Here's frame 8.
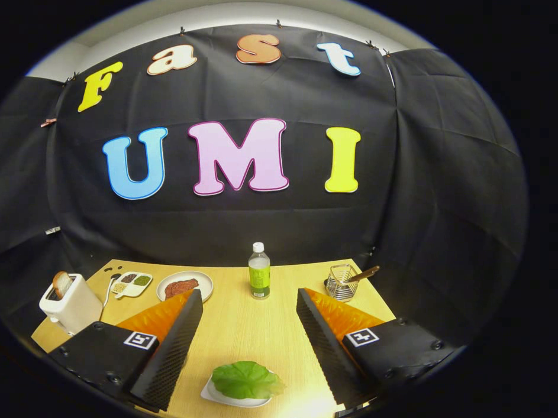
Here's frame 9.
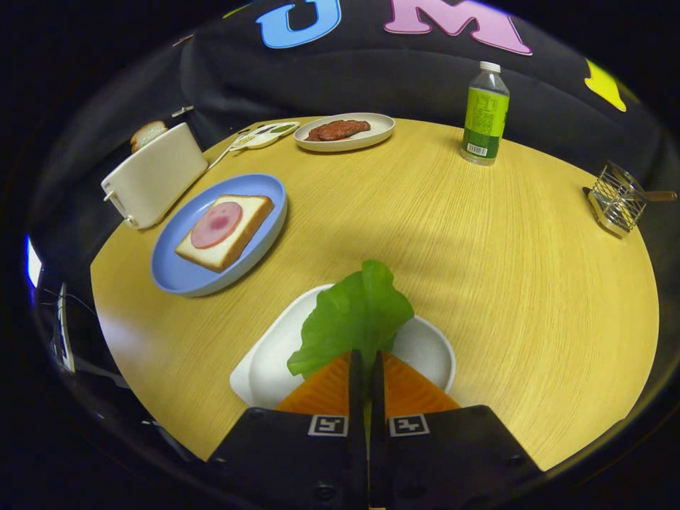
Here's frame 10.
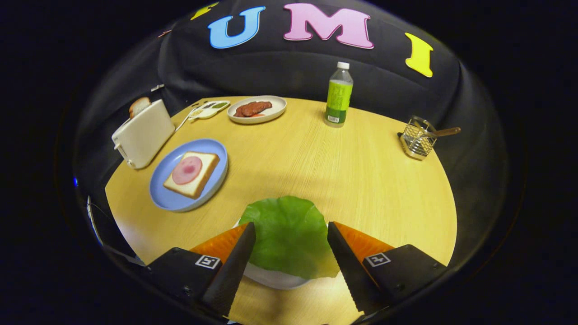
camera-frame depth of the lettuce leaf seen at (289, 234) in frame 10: 146 millimetres
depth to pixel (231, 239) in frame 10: 103 millimetres
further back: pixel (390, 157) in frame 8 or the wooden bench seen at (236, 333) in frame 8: pixel (390, 157) in frame 8
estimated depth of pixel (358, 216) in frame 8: 858 millimetres
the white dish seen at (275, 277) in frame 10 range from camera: 139 millimetres
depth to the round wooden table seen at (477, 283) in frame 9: 173 millimetres
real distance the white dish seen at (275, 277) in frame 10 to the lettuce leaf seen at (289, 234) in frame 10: 81 millimetres
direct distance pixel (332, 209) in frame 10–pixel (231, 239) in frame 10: 165 millimetres
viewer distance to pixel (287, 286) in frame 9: 208 millimetres
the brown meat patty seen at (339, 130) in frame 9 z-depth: 387 millimetres
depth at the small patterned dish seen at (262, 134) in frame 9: 496 millimetres
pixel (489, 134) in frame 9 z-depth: 242 millimetres
